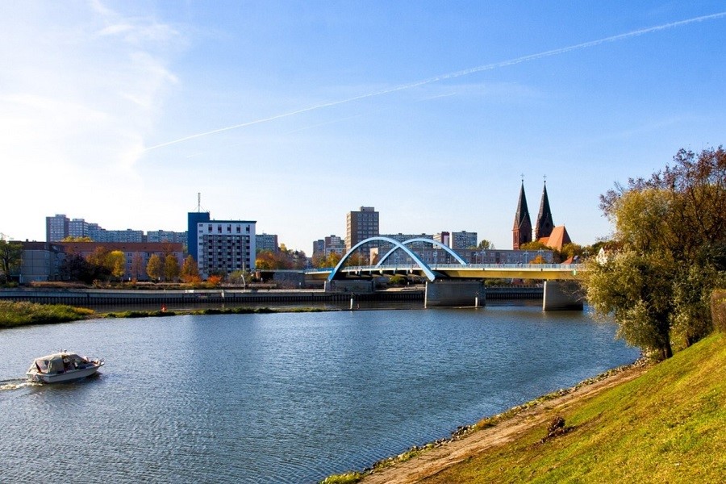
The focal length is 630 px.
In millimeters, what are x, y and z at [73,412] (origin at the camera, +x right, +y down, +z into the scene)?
(-11331, 6685, 24750)

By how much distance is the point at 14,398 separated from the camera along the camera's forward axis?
2700 centimetres

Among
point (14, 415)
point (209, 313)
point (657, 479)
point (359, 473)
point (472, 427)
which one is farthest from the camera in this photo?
point (209, 313)

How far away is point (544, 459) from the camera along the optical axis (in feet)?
44.0

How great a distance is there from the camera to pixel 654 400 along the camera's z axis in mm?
14992

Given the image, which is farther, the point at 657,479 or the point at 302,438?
the point at 302,438

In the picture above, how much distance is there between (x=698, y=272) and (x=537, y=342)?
62.2ft

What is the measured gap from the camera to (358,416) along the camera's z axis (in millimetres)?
22812

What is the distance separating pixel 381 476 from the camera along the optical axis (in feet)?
51.7

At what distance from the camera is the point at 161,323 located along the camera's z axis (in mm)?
62375

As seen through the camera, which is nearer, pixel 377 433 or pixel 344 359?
pixel 377 433

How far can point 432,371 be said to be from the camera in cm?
3209

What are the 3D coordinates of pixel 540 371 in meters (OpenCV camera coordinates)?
(8.89, 6.50, 31.72)

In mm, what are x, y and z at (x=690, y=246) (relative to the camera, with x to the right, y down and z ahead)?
(14852, 201, 28609)

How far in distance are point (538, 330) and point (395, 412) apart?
104 ft

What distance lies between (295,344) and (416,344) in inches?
333

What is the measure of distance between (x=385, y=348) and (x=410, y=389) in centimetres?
1399

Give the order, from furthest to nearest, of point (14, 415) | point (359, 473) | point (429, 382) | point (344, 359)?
point (344, 359)
point (429, 382)
point (14, 415)
point (359, 473)

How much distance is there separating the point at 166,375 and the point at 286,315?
41.0 m

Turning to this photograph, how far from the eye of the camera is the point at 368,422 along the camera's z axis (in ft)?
72.4

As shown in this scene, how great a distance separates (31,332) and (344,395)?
36.6 m

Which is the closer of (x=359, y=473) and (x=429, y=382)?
(x=359, y=473)

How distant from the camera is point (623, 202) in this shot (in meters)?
30.7
